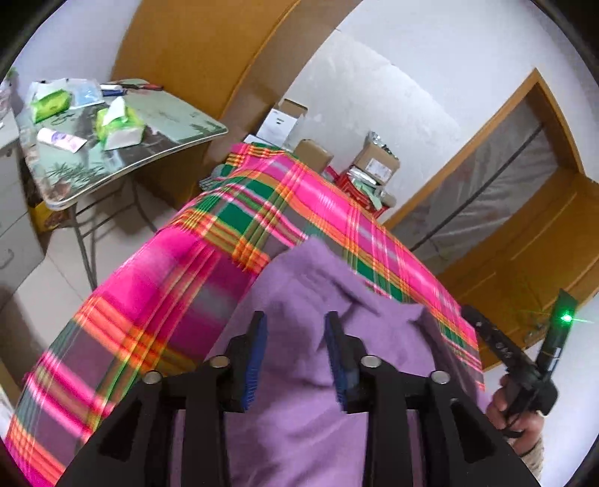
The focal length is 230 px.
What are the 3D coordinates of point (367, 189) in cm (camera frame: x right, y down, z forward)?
(33.6, -33.3, 106.5)

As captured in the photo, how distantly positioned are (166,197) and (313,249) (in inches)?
42.35

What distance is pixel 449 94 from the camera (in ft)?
2.641

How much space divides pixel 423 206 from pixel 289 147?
1.049 metres

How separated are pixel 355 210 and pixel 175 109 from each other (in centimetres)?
66.1

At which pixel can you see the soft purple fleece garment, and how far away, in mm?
(300,420), 140 mm

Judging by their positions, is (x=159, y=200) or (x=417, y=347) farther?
(x=159, y=200)

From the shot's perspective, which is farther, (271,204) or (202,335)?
(271,204)

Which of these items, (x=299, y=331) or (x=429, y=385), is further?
(x=299, y=331)

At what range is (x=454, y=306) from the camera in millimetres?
542

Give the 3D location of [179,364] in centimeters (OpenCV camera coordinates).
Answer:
(-8.7, 7.8, 14.0)

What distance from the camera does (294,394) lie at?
0.499ft

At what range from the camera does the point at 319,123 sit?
1.133 metres

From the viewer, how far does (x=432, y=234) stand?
63.31 inches

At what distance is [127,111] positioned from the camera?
13.54 inches

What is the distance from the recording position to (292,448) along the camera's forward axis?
12.4 cm

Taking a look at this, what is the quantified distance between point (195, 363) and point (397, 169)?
4.011ft

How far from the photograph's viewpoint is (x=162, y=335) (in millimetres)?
143
